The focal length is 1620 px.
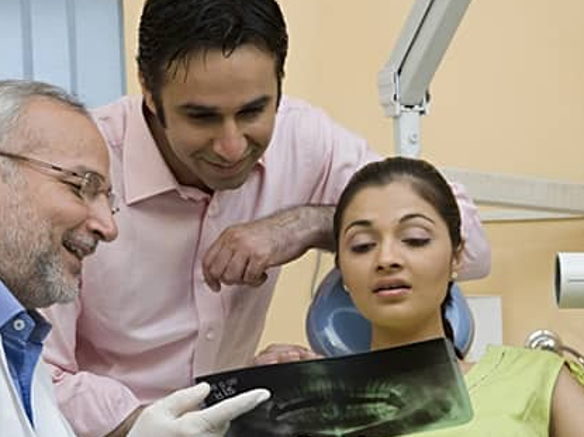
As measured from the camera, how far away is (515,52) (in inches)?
139

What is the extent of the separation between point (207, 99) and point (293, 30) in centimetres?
151

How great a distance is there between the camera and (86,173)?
1809mm

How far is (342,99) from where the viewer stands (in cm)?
350

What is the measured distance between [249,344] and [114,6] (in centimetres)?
144

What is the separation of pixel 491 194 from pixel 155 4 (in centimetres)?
107

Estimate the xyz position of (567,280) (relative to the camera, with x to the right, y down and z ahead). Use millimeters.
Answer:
(194, 44, 1141)

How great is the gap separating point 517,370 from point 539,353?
0.21 feet

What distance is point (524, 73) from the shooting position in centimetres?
352

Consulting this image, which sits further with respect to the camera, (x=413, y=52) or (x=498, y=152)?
(x=498, y=152)

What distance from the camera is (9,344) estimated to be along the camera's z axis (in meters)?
1.78

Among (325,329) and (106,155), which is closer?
(106,155)

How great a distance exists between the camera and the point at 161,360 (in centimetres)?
235

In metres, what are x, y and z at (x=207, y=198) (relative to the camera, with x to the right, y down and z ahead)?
(-0.12, -0.03, 2.28)

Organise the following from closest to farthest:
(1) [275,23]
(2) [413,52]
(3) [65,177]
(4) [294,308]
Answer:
(3) [65,177], (1) [275,23], (2) [413,52], (4) [294,308]

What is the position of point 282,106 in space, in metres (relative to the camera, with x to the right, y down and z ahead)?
(-0.01, -0.17, 2.40)

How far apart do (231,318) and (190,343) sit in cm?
7

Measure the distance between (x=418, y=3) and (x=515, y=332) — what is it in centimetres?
100

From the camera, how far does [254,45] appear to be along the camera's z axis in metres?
2.06

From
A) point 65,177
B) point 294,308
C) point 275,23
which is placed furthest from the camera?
point 294,308

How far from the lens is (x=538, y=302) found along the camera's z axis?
3.42 metres

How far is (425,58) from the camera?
2631 millimetres

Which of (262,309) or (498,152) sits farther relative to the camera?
(498,152)
